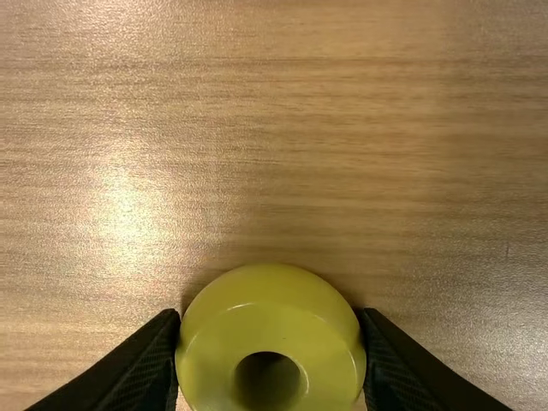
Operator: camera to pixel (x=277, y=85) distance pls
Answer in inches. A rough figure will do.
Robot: 3 inches
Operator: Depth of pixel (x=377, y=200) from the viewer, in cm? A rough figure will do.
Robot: 9 centimetres
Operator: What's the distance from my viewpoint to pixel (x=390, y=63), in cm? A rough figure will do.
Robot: 8 centimetres
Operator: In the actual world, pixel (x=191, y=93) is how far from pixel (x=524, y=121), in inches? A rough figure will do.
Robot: 3 inches
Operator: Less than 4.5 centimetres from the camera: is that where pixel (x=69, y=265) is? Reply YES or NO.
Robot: NO
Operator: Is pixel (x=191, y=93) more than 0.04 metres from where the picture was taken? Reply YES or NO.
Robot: YES
